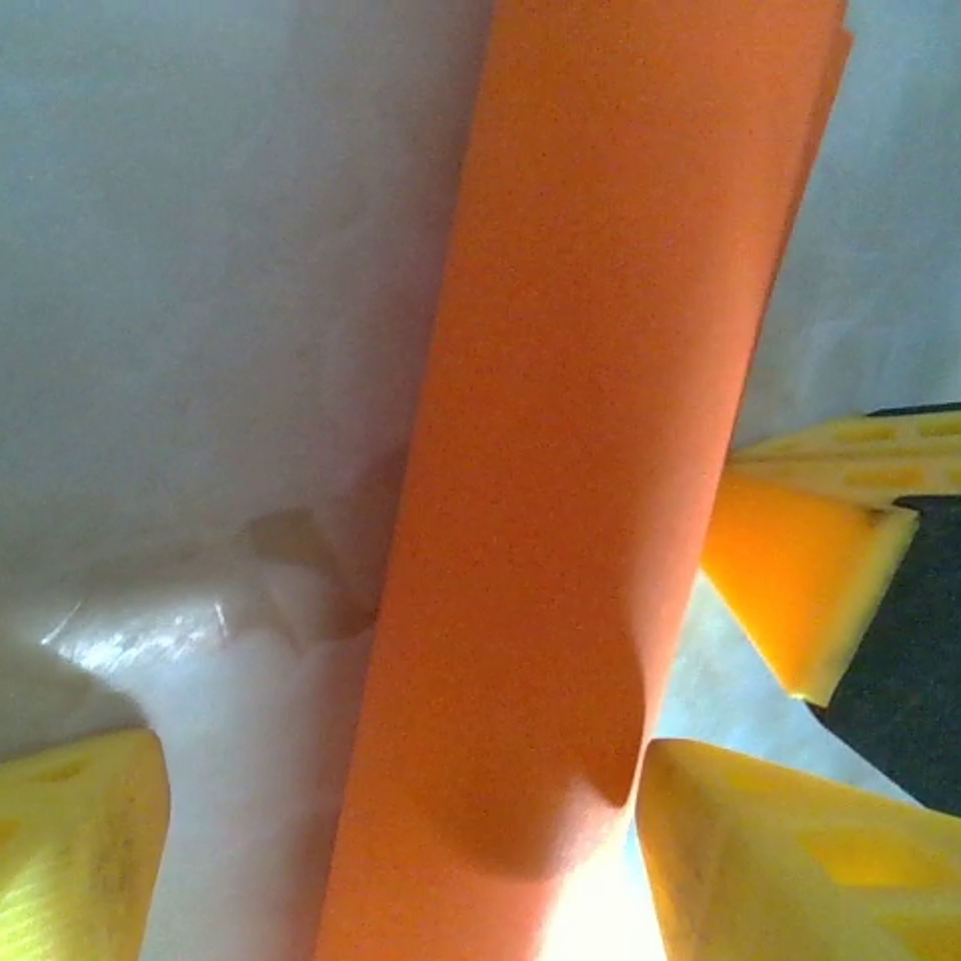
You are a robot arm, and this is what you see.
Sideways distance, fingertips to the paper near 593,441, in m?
Looks like 0.021 m right.
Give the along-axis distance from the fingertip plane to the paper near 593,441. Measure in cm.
Roughly 1.2 cm.
